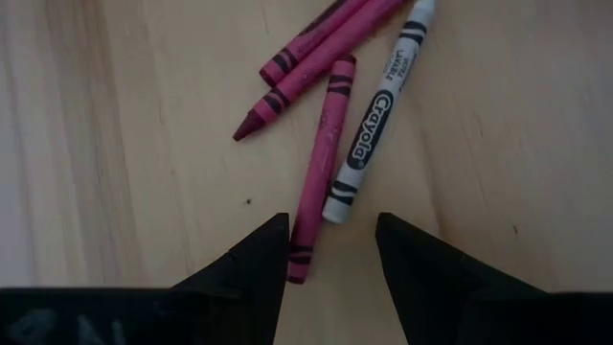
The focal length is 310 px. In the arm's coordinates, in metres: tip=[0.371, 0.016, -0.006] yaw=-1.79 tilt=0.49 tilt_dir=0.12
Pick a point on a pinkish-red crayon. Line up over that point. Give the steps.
Pinkish-red crayon: at (318, 172)
Where the gripper would land: (337, 229)
Error right in the image ≈ -0.005 m
Error up in the image ≈ 0.018 m
Image right, in the arm's axes = (cos(yaw), sin(yaw)) = (cos(-1.79), sin(-1.79)) = (-0.217, -0.976)
Image up, in the arm's axes = (-sin(yaw), cos(yaw)) = (0.976, -0.217)
Move = error right × image right + error up × image up = -0.005 × (-0.217, -0.976) + 0.018 × (0.976, -0.217) = (0.019, 0.001) m
New position = tip + move = (0.371, 0.016) + (0.019, 0.001) = (0.390, 0.017) m
Distance to move = √(0.019² + 0.001²) = 0.019 m
Lined up already (within 0.02 m)? 0.019 < 0.02, so yes
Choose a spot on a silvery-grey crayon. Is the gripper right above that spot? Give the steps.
Silvery-grey crayon: at (376, 117)
Where the gripper would land: (337, 229)
Error right in the image ≈ 0.014 m
Error up in the image ≈ 0.037 m
Image right, in the arm's axes = (cos(yaw), sin(yaw)) = (cos(-1.79), sin(-1.79)) = (-0.217, -0.976)
Image up, in the arm's axes = (-sin(yaw), cos(yaw)) = (0.976, -0.217)
Move = error right × image right + error up × image up = 0.014 × (-0.217, -0.976) + 0.037 × (0.976, -0.217) = (0.033, -0.022) m
New position = tip + move = (0.371, 0.016) + (0.033, -0.022) = (0.404, -0.006) m
Distance to move = √(0.033² + (-0.022)²) = 0.040 m
Lined up (within 0.02 m)? 0.040 ≥ 0.02, so no
